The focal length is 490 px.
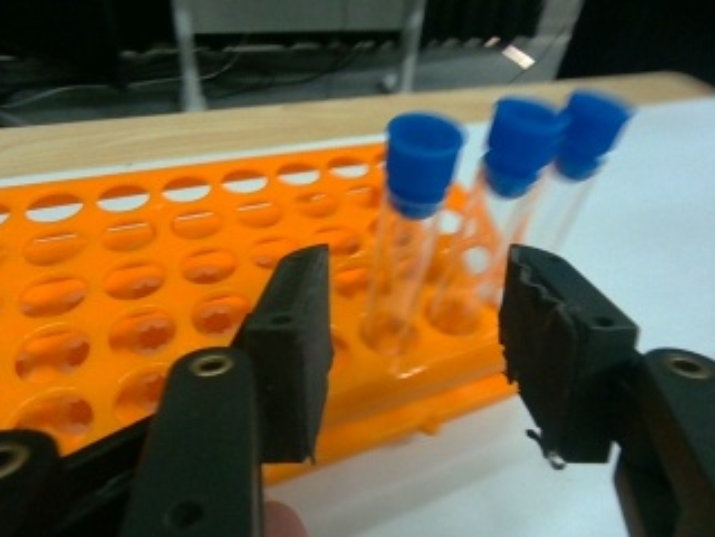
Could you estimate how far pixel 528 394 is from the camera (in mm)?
85

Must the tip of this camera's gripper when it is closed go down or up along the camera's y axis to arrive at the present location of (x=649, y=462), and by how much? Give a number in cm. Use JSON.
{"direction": "down", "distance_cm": 2.0}

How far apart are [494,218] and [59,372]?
0.123 m

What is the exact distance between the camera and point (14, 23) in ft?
4.815

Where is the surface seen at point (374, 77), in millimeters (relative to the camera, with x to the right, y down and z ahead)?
(68, -761, 1924)

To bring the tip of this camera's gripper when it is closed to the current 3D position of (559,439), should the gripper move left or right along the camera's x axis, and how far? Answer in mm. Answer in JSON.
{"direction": "right", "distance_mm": 18}

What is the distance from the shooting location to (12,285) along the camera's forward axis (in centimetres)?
14.8

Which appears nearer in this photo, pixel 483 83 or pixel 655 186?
pixel 655 186

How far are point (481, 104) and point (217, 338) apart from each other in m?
0.375

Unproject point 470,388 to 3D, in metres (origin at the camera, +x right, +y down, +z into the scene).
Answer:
(0.039, 0.041, 0.165)

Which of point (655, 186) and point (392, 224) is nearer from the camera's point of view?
point (392, 224)

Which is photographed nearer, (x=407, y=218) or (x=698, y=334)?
(x=407, y=218)

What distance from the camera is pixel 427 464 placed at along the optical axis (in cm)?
16.8

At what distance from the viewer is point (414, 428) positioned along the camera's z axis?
0.520 ft

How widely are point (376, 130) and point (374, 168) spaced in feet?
0.581

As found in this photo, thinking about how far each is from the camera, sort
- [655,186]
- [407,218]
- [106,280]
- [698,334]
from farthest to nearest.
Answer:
[655,186] > [698,334] > [106,280] > [407,218]

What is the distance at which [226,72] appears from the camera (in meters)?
1.793

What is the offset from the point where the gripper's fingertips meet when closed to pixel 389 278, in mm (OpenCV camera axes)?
(-5, -4, 16)

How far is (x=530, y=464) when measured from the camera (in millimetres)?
171

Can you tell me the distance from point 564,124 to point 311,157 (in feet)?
0.421

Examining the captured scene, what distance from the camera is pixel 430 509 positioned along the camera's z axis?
15.7 cm

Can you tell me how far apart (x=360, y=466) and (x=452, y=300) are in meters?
0.066

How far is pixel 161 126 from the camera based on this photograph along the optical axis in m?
0.352

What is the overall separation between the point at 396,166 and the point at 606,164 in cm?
30.0

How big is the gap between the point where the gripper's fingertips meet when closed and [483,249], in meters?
0.030

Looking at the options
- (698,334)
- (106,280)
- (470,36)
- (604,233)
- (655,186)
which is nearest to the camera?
(106,280)

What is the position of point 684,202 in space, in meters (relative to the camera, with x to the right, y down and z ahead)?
(0.217, -0.044, 0.313)
